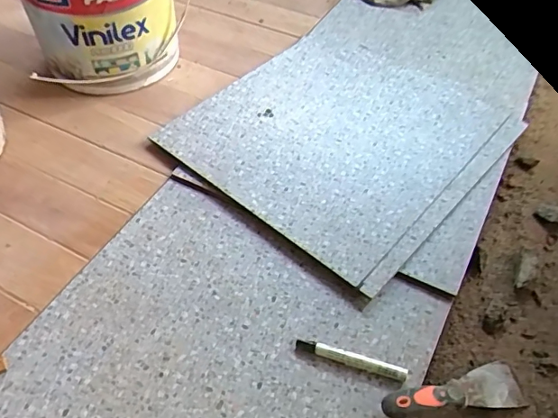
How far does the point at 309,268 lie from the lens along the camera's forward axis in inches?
29.62

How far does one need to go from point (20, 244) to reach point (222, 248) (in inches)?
12.07

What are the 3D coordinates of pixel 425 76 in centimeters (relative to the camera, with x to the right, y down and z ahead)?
(31.4, -28.6, 109.2)

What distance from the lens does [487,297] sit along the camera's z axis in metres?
0.773

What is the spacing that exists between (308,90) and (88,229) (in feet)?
1.648

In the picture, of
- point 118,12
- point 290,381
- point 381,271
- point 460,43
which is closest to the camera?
point 290,381

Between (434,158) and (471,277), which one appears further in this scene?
(434,158)

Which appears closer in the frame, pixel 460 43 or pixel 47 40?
pixel 47 40

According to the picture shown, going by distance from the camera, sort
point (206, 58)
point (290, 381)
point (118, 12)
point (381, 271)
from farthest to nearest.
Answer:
point (206, 58) > point (118, 12) > point (381, 271) > point (290, 381)

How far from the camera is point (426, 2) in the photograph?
1.426 m

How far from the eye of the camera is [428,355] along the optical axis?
67.3cm

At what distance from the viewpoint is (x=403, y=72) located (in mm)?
1108

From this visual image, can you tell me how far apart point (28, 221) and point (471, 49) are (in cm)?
105.3

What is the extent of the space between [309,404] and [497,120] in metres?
0.672

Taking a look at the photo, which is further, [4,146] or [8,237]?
[4,146]

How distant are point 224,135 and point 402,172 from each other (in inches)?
12.72

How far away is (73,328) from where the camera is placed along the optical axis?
0.688m

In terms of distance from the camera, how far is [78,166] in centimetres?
88.0

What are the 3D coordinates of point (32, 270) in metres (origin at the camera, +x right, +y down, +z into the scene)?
(-0.359, 0.090, 0.740)

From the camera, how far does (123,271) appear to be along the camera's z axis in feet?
2.443

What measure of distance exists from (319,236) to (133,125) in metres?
0.438

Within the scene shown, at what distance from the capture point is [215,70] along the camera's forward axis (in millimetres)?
1081

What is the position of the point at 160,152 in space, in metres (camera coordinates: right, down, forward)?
(-0.210, -0.099, 0.896)
